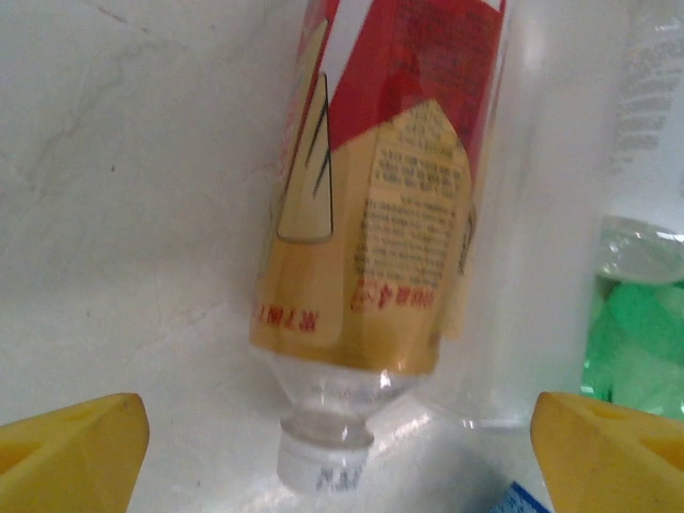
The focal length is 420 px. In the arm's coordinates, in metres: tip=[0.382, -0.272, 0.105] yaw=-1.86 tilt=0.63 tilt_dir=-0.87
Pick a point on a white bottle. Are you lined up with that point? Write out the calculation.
White bottle: at (642, 239)
Where the gripper would land if lowered vertically: (296, 383)
Gap right in the picture ≈ 0.148 m
Gap up in the picture ≈ 0.047 m
Picture right, in the arm's axes = (cos(yaw), sin(yaw)) = (cos(-1.86), sin(-1.86)) = (-0.285, -0.958)
Picture up, in the arm's axes = (-sin(yaw), cos(yaw)) = (0.958, -0.285)
Move = gap right × picture right + gap up × picture up = 0.148 × (-0.285, -0.958) + 0.047 × (0.958, -0.285) = (0.003, -0.155) m
Target = tip + move = (0.382, -0.272) + (0.003, -0.155) = (0.385, -0.427) m
Length of the move = √(0.003² + (-0.155)²) = 0.155 m
Lined up (within 0.02 m)? 0.155 ≥ 0.02, so no
